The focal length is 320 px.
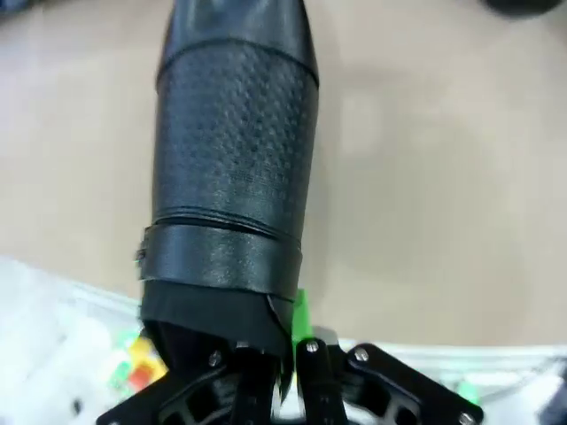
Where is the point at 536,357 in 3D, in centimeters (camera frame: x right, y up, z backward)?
(44.9, -24.6, -40.1)

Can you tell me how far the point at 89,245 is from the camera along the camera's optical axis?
32.5 cm

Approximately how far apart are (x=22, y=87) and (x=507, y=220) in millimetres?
538

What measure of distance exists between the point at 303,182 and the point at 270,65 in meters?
0.046

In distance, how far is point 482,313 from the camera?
0.259m

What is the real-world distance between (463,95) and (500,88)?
34 millimetres

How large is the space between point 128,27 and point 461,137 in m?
0.302

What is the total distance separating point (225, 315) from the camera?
3.90 inches

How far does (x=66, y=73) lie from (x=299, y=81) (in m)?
0.293

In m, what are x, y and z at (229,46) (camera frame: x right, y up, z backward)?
(-0.019, 0.063, -0.105)

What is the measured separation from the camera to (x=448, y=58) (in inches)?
7.87

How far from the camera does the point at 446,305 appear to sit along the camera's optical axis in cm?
26.4

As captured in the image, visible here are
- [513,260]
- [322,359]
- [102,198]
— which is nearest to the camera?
[322,359]

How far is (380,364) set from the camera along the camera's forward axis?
9.1 cm

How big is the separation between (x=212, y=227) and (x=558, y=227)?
300 mm

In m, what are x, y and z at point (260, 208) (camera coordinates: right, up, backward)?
(-0.007, 0.003, -0.107)

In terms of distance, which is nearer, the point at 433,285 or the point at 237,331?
the point at 237,331

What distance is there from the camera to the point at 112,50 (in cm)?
24.4

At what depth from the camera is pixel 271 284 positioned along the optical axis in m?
0.105

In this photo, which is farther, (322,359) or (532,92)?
(532,92)

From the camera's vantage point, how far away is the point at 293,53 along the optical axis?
0.366 ft

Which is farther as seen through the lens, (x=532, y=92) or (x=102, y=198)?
(x=102, y=198)

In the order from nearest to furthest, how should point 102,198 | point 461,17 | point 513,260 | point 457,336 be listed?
1. point 461,17
2. point 513,260
3. point 457,336
4. point 102,198
